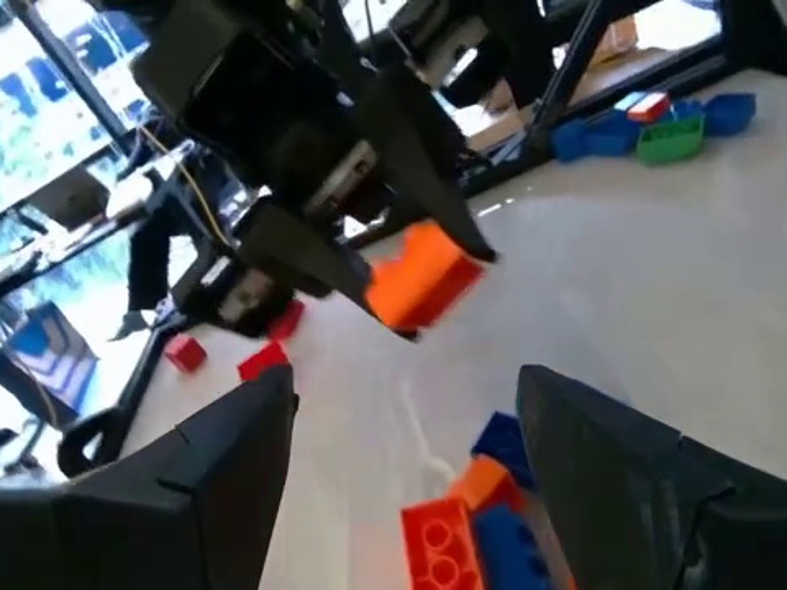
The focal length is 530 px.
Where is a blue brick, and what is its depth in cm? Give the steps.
Location: (514, 564)
Opposite edges: (480, 558), (534, 545)
Span in pixels = √((534 − 480)² + (558 − 545)²) = 56 px
Real span ≈ 2.6 cm
Distance from the camera = focal length × real span / span in pixels = 530 × 2.6 / 56 = 24.6 cm
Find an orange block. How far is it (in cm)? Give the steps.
Location: (420, 284)
Opposite edges: (382, 321), (452, 243)
Span in pixels = √((452 − 382)² + (321 − 243)²) = 105 px
Real span ≈ 3.5 cm
Distance from the camera = focal length × real span / span in pixels = 530 × 3.5 / 105 = 17.7 cm
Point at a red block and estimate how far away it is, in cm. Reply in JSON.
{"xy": [186, 353], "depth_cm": 59.6}
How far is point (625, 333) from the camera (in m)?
0.35
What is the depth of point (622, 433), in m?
0.07
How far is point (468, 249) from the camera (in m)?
0.18
